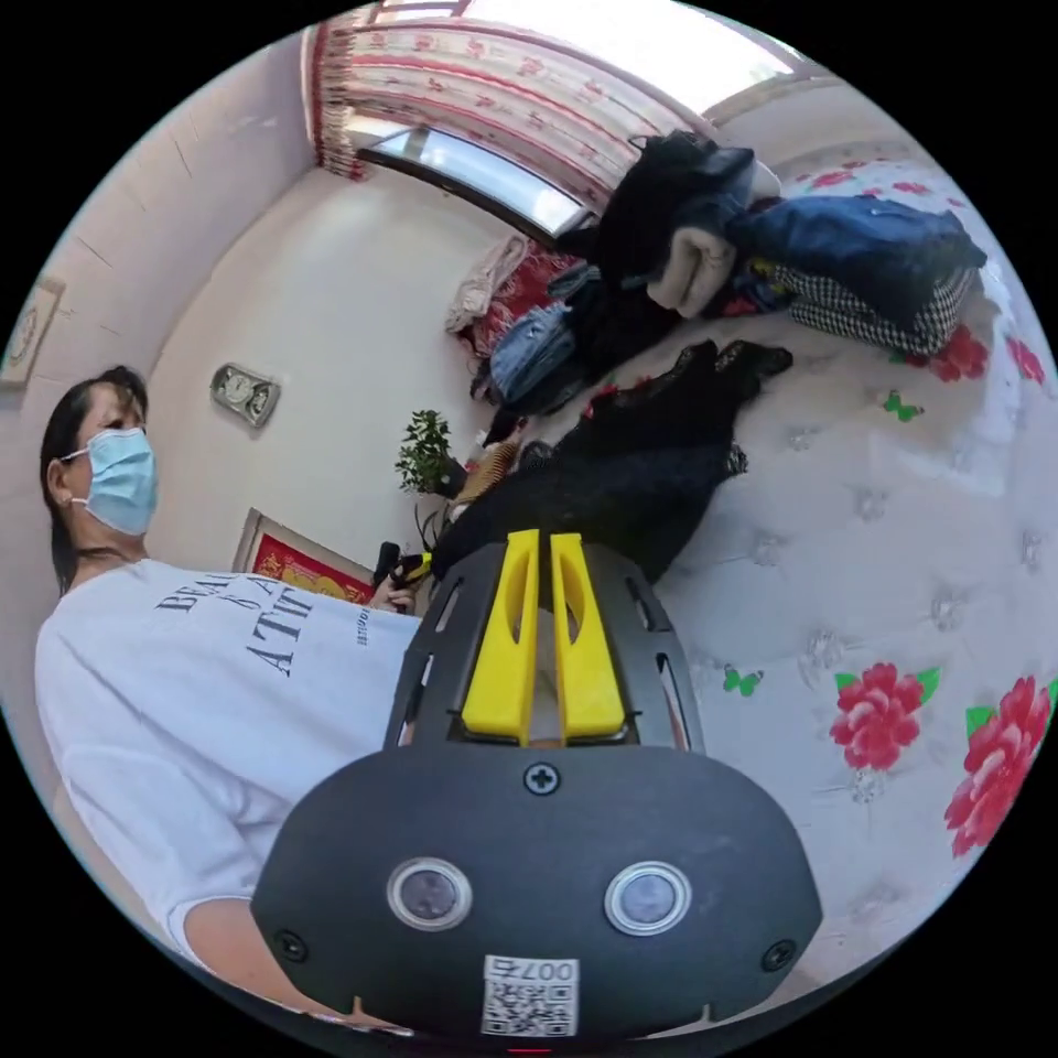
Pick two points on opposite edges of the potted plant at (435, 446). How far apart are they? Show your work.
Actual size: about 41.0 cm
Endpoints: (427, 493), (441, 416)
Size in pixels = sqrt((441 - 427)^2 + (493 - 416)^2) = 78 px
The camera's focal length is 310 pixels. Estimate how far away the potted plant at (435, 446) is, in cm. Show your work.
Distance from the camera = focal length * actual size / size in pixels = 310 * 41.0 / 78 = 162.9 cm
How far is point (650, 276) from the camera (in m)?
0.50
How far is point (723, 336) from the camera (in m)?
0.50
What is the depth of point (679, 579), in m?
0.37
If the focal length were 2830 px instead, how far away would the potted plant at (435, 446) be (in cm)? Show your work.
Distance from the camera = focal length * actual size / size in pixels = 2830 * 41.0 / 78 = 1487.6 cm
